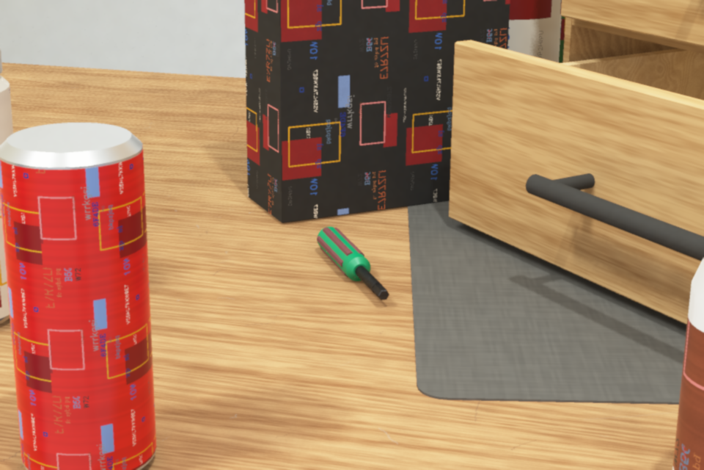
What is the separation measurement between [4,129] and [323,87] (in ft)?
0.744

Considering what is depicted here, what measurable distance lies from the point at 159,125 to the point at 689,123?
1.761 feet

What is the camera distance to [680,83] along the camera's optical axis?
33.76 inches

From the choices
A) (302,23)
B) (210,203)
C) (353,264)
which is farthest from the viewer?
(210,203)

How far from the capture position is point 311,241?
0.774 m

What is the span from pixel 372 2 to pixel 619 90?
195 millimetres

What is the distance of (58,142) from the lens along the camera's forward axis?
18.35 inches

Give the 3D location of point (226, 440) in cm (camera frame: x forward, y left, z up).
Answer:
(53.5, 5.2, -8.5)

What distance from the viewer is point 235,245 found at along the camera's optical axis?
30.18 inches

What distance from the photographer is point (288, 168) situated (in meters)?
0.794

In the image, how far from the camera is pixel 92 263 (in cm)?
46.4

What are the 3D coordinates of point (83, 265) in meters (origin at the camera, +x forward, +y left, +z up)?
(0.463, 0.097, -0.011)

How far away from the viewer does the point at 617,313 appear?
2.192ft

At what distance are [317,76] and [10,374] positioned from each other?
28.4cm

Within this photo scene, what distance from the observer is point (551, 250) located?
2.349ft

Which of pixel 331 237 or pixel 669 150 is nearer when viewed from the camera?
pixel 669 150

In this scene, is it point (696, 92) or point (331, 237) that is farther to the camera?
point (696, 92)
